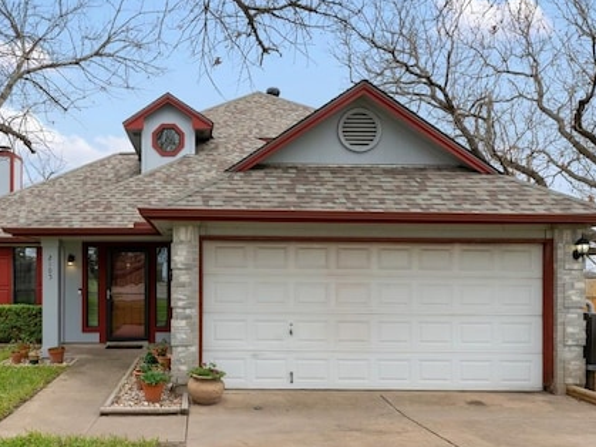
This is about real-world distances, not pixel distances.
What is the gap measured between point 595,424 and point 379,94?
5891 mm

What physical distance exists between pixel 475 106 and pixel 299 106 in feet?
19.3

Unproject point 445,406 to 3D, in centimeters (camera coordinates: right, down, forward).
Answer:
(206, 256, 739)

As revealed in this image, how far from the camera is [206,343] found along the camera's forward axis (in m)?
7.92

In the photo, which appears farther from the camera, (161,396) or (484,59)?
(484,59)

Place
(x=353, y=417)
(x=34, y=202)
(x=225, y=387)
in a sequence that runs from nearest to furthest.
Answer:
(x=353, y=417)
(x=225, y=387)
(x=34, y=202)

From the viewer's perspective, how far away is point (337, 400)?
752cm

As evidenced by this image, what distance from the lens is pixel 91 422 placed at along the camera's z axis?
618 cm

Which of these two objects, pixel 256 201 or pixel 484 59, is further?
pixel 484 59

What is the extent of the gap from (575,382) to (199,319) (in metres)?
5.81

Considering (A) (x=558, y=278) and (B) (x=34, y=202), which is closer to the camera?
(A) (x=558, y=278)

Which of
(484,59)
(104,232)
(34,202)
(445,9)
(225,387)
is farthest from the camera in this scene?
(484,59)

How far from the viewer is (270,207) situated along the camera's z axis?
306 inches

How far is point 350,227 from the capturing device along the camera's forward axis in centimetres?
825

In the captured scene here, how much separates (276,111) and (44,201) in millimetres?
7995

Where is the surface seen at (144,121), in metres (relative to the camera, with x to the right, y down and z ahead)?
(-4.25, -2.80, 14.40)

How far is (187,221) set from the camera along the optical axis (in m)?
7.77

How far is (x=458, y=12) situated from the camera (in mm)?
4132

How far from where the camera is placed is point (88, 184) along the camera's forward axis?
47.7 ft

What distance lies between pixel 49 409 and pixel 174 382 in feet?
5.76

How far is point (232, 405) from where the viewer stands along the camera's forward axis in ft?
23.4

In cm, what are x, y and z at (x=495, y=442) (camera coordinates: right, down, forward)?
(217, 240, 583)

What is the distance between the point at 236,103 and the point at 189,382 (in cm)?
1321
